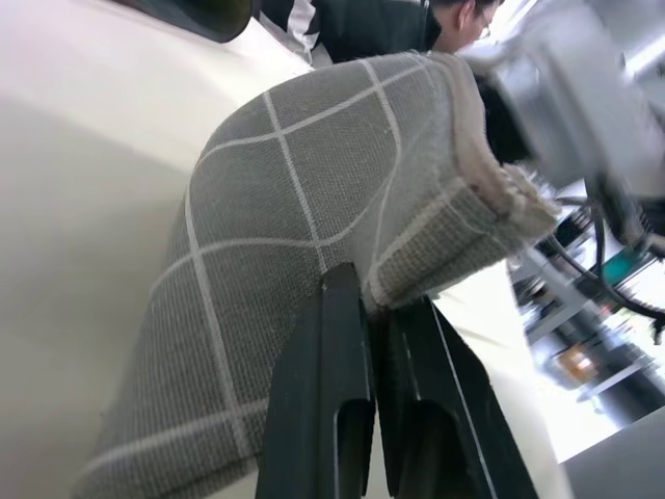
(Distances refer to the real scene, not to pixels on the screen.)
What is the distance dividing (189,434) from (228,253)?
0.046 m

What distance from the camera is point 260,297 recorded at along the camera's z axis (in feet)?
0.320

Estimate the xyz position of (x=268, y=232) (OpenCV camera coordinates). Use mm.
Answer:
(-16, -5, 112)

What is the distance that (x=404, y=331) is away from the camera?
2.52 inches

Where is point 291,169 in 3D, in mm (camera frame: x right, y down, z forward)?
(-11, -24, 124)

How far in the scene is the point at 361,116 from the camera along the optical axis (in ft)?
0.409

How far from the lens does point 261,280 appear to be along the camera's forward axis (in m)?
0.101

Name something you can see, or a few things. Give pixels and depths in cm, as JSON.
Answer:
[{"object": "grey plaid pouch", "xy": [312, 217], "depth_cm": 11.4}]

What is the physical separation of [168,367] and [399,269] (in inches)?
2.03

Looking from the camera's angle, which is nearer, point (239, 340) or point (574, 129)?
point (239, 340)

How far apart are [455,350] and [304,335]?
24mm

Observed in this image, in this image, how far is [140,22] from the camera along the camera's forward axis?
0.356 metres

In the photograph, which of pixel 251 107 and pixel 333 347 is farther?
pixel 251 107

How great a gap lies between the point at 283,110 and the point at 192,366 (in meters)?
0.090

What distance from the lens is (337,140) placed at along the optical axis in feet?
0.407

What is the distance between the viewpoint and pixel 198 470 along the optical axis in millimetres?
72

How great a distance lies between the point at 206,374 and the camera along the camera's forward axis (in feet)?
0.268

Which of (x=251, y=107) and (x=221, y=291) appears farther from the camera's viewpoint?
(x=251, y=107)
